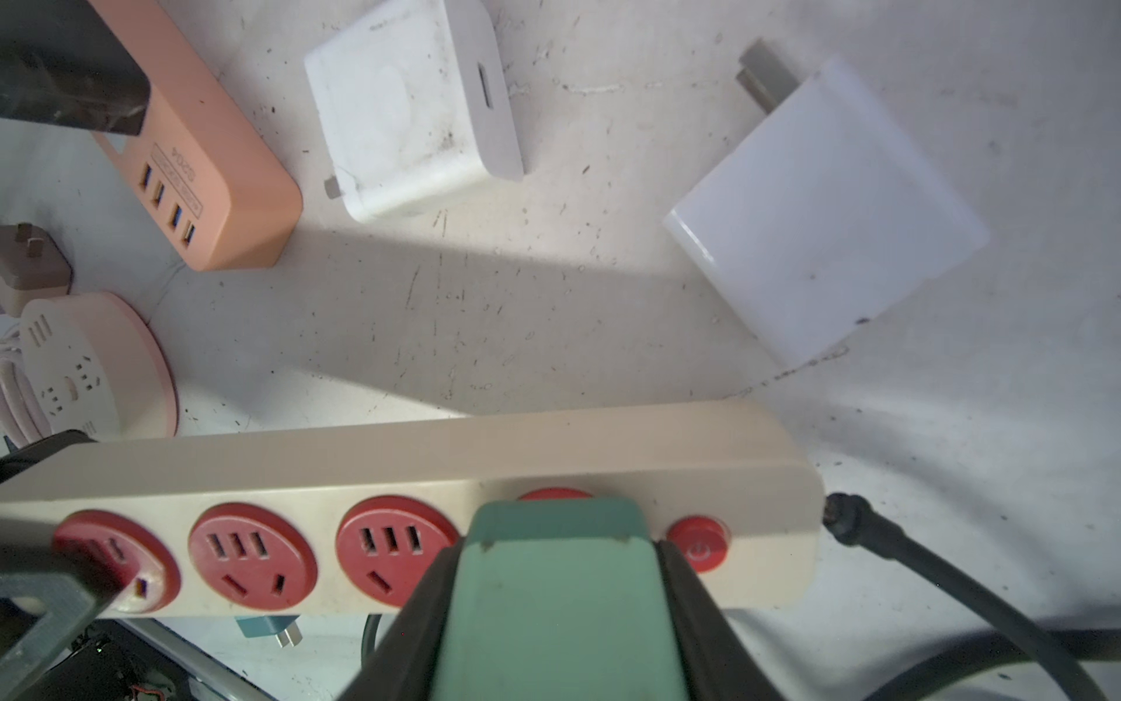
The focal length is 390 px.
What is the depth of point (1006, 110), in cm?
9.7
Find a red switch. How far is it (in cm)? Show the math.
Position in the image: (698, 534)
Opposite edges: (682, 518), (722, 561)
Size in pixels = √((722 − 682)² + (561 − 518)²) = 59 px
Actual size ≈ 1.4 cm
Depth = focal length × actual size / size in pixels = 390 × 1.4 / 59 = 9.3 cm
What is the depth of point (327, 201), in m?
0.178
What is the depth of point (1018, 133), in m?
0.097
